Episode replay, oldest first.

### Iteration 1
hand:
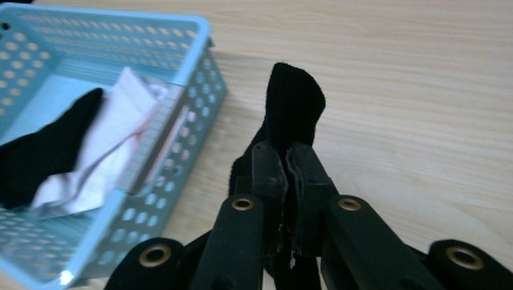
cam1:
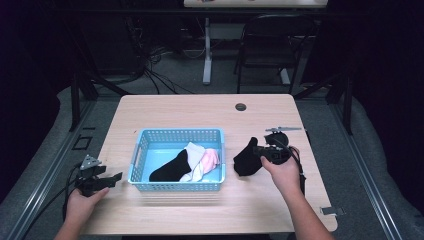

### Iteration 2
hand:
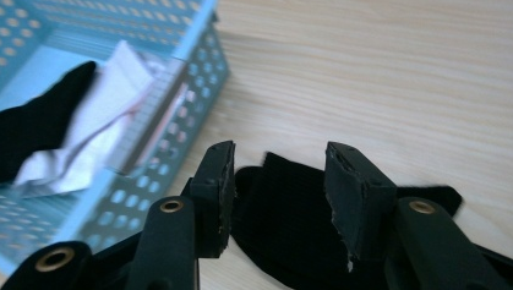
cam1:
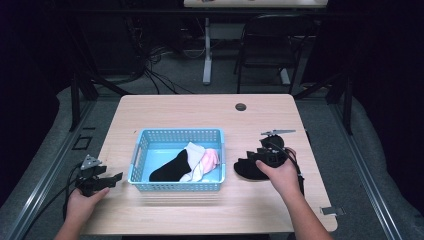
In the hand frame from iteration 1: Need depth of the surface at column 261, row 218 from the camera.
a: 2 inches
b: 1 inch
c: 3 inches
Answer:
c
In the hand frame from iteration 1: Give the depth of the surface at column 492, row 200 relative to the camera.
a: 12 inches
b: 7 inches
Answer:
b
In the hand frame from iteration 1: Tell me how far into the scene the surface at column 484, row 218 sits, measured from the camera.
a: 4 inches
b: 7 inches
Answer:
b
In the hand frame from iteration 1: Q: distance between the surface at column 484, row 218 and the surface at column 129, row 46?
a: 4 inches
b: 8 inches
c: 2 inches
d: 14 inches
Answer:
d
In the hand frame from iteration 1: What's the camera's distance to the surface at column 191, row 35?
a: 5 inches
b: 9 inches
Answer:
b
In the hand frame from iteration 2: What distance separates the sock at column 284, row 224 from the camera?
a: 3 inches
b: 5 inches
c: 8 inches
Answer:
c
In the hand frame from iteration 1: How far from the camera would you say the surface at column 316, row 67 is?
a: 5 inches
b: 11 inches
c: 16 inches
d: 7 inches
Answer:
b
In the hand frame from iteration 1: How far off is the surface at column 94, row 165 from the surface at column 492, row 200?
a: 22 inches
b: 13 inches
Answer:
b
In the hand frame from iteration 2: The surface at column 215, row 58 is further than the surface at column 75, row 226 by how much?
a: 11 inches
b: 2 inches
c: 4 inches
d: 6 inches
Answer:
c
